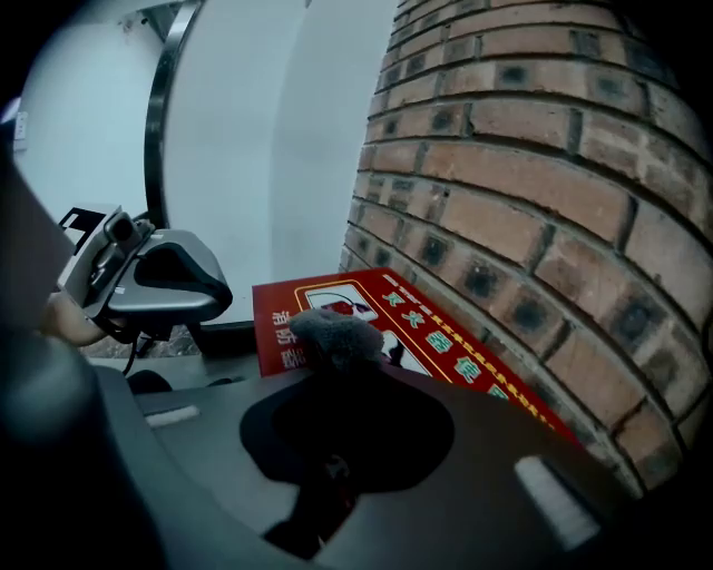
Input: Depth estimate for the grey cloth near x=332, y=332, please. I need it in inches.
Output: 3.9 in
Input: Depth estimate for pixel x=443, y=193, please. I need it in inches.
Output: 7.3 in
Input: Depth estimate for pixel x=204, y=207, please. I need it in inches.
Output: 14.3 in
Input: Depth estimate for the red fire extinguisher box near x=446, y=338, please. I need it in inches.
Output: 5.9 in
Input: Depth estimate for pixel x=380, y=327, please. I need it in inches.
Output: 6.2 in
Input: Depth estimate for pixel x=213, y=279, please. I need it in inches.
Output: 4.0 in
